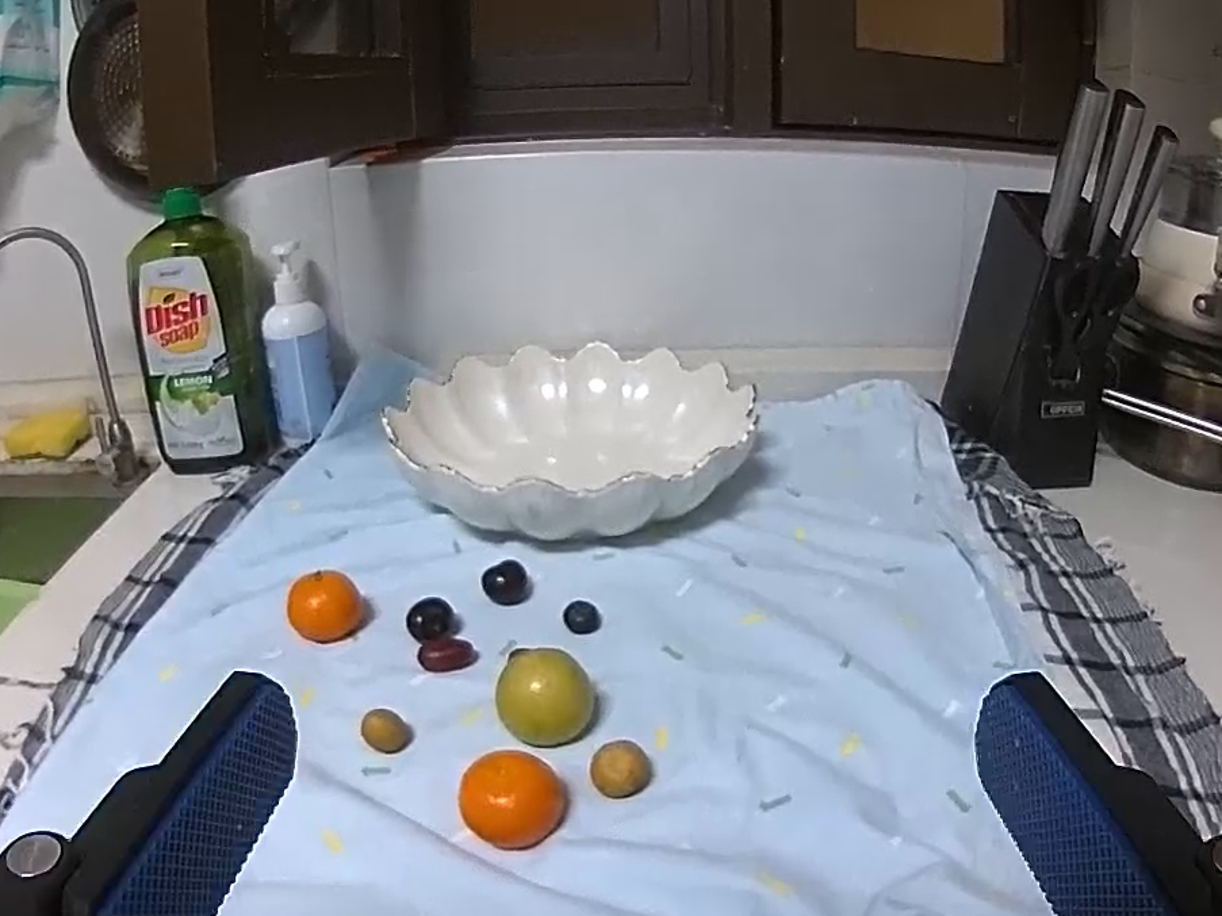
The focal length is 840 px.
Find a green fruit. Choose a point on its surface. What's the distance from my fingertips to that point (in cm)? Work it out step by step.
Where the fingertips would meet: at (643, 656), depth ~ 12.9 cm
Green fruit: at (544, 696), depth ~ 38.5 cm
Forward = object depth - fingertip depth = 38.5 - 12.9 = 25.6 cm
Right of the fingertips ~ -4.5 cm
Down from the fingertips ~ 9.3 cm
Distance = sqrt(forward**2 + right**2 + down**2) = sqrt(25.6**2 + (-4.5)**2 + 9.3**2) = 27.6 cm
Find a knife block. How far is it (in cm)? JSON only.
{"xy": [1003, 391], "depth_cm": 64.5}
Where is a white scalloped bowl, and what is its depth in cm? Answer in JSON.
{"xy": [544, 445], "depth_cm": 71.3}
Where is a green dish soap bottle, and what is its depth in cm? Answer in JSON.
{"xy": [191, 306], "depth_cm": 62.9}
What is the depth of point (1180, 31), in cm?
63.8
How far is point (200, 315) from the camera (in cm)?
63.6
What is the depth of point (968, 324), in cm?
70.9
